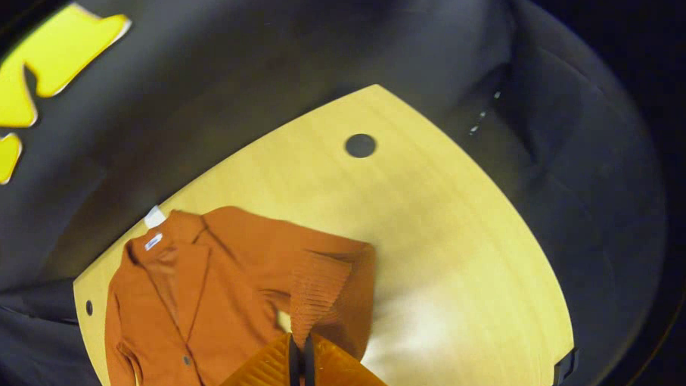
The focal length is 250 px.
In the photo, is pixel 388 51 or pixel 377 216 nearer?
pixel 377 216

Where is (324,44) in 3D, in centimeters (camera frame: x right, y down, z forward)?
(-1.5, -27.8, 32.9)

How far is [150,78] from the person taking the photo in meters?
0.204

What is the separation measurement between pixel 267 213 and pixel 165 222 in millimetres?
237

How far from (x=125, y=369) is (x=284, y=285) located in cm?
49.3

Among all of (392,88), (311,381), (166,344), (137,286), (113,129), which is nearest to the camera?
(311,381)

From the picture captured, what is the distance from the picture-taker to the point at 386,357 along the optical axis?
239 millimetres

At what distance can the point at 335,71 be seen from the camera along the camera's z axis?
0.399 metres

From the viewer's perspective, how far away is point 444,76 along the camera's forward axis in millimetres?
517

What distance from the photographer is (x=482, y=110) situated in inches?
27.52

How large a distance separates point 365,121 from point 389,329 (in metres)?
0.389

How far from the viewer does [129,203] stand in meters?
0.349

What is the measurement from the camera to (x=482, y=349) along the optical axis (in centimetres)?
22.0

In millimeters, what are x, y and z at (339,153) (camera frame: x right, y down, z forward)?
(-4, -77, 411)

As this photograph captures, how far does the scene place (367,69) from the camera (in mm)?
428

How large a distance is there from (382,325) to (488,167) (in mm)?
785

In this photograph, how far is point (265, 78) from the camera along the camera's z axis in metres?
0.331

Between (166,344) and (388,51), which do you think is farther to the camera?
(388,51)

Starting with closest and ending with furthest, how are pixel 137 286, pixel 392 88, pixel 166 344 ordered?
pixel 166 344, pixel 137 286, pixel 392 88

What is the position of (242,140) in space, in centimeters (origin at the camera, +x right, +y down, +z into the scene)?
(-19.0, -12.2, 43.7)

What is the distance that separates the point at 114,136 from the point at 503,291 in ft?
1.950

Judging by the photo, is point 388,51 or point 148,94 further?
point 388,51

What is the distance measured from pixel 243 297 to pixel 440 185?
13.65 inches
